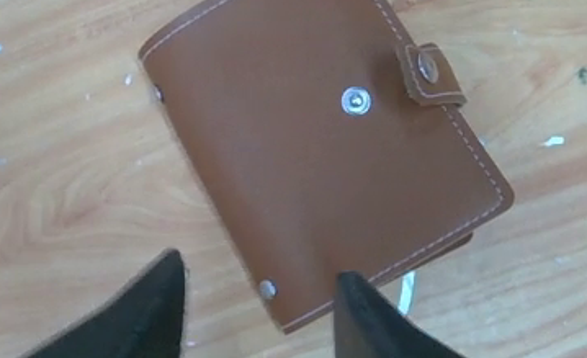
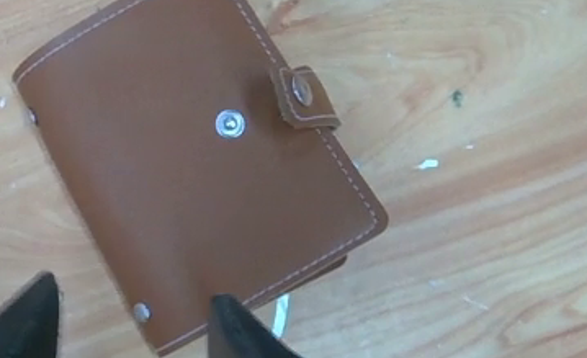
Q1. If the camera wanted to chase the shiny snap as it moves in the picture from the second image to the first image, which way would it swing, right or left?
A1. Right.

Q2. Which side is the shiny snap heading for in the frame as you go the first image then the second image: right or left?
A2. Left.

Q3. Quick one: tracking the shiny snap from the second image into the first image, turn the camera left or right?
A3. Right.

